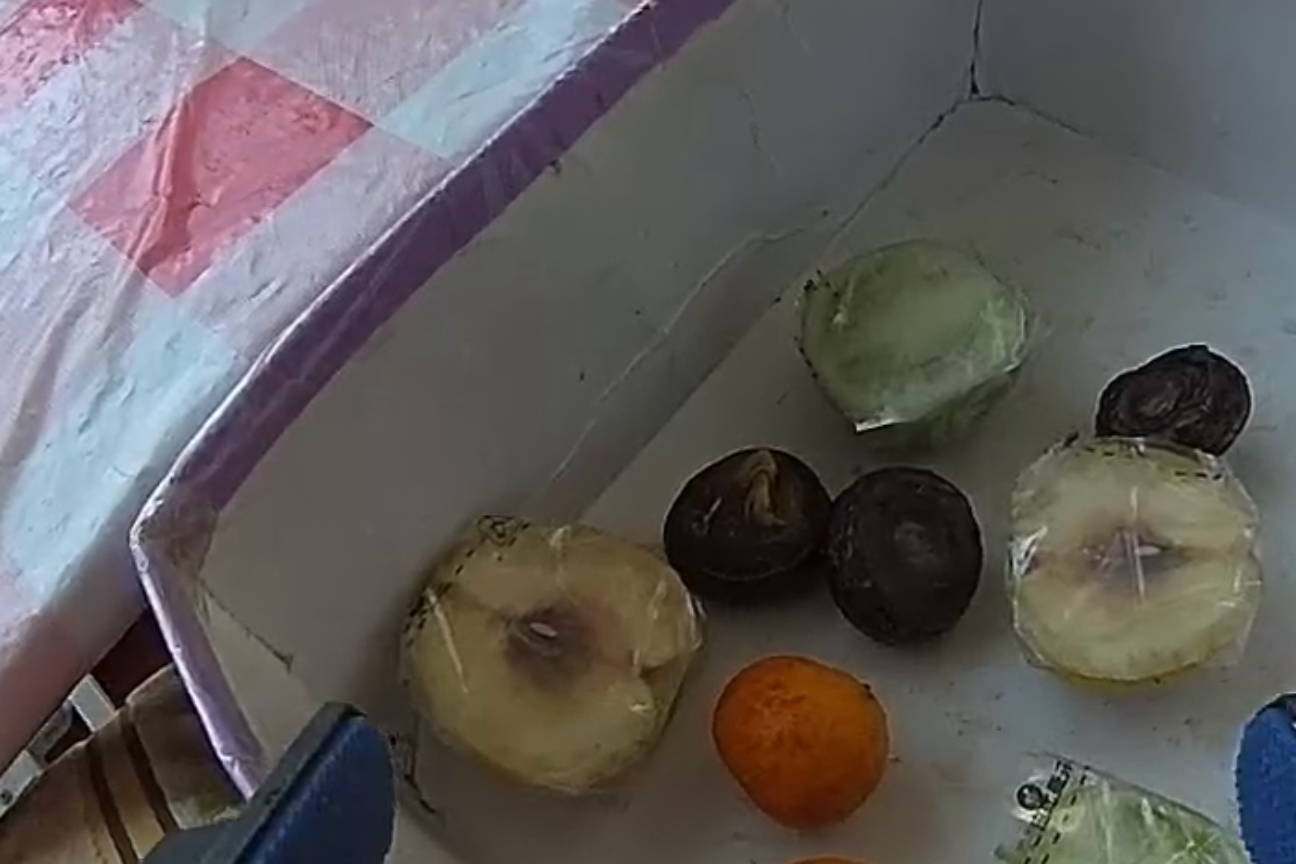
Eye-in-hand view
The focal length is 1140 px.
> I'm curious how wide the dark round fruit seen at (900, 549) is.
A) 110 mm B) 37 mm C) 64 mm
B)
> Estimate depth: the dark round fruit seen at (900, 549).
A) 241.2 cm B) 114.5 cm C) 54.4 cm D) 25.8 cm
D)
